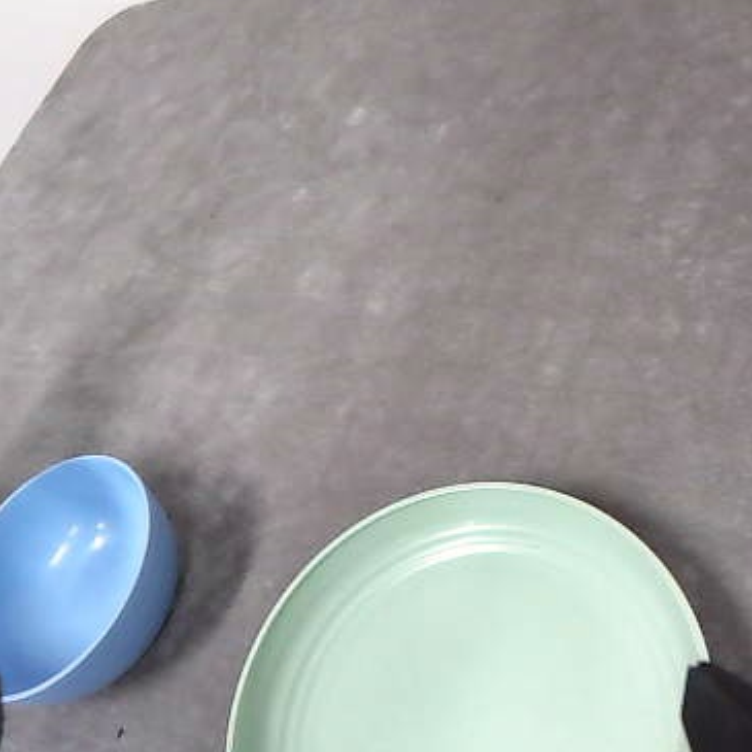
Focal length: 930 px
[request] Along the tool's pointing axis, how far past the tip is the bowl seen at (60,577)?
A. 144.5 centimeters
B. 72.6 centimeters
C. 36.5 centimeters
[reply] C. 36.5 centimeters
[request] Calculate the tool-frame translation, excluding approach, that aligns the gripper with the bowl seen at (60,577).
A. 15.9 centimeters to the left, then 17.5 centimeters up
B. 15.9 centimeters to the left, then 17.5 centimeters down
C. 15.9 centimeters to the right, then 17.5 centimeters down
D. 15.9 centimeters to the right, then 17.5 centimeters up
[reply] B. 15.9 centimeters to the left, then 17.5 centimeters down
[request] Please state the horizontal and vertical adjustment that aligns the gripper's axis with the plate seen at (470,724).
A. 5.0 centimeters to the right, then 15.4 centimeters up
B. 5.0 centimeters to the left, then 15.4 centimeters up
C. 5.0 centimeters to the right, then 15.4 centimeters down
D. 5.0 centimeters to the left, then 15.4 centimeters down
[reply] C. 5.0 centimeters to the right, then 15.4 centimeters down
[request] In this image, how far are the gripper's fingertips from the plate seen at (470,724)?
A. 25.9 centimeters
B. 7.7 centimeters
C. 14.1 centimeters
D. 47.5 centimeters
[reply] A. 25.9 centimeters
